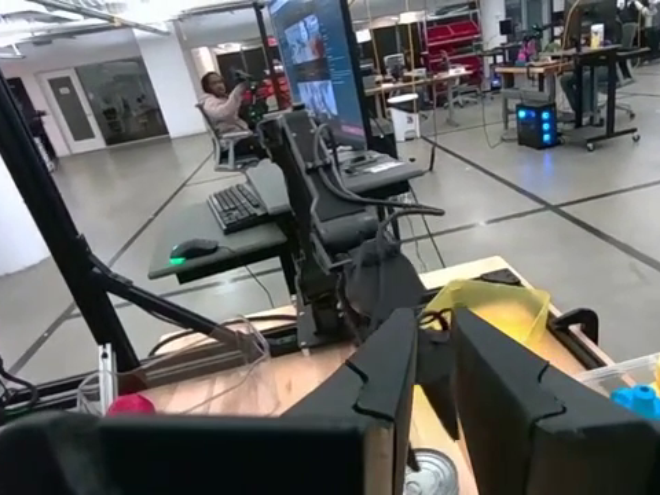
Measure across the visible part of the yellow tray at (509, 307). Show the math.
Physical size ≈ 19.6 cm
Opposite edges: (446, 286), (545, 323)
Size in pixels = √((545 - 446)² + (323 - 286)²) = 106 px
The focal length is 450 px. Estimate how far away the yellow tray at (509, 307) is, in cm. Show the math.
Distance from the camera = focal length × physical size / size in pixels = 450 × 19.6 / 106 = 83.2 cm
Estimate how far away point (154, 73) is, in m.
5.723
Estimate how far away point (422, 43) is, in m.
5.774
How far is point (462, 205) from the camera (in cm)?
385.0
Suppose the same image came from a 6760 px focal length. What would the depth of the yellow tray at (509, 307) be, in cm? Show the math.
Distance from the camera = focal length × physical size / size in pixels = 6760 × 19.6 / 106 = 1250.0 cm
